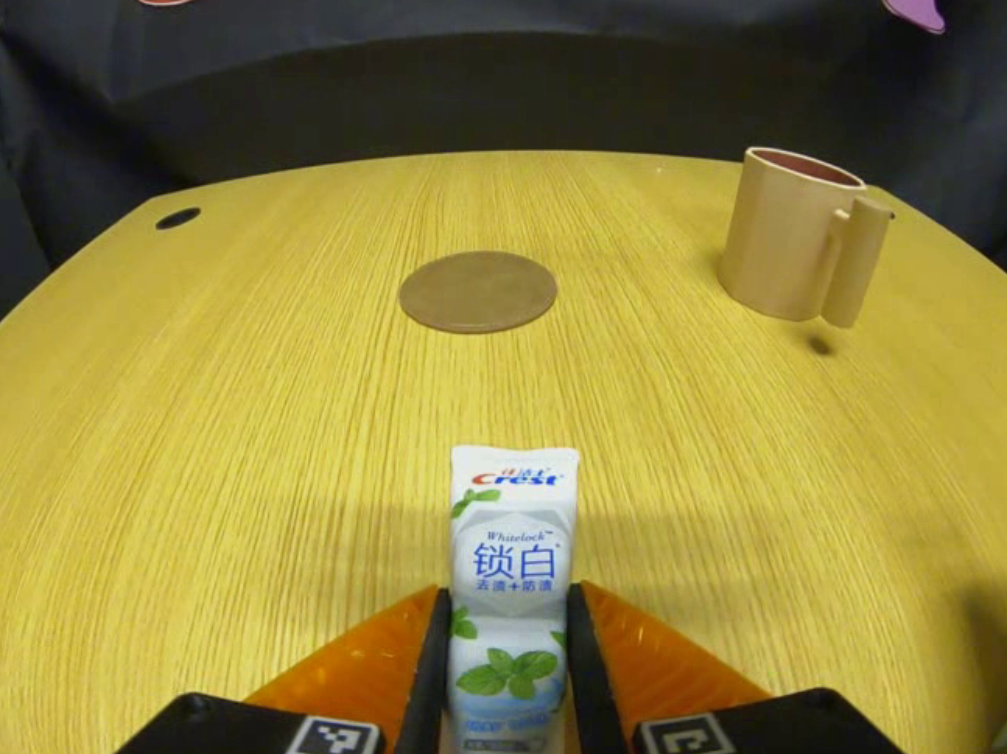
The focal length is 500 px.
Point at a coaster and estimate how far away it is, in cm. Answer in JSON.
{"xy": [487, 289], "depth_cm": 28.7}
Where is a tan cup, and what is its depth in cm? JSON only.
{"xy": [811, 216], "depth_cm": 20.3}
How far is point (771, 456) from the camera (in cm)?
19.0
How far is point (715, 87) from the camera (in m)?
0.443
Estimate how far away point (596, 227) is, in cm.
35.8
